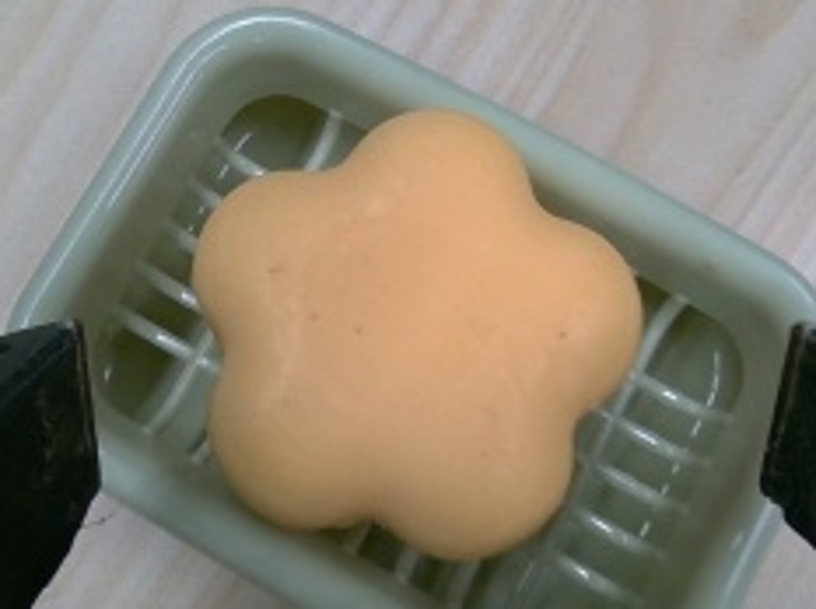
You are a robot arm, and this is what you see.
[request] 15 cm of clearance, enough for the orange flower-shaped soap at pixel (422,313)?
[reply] yes
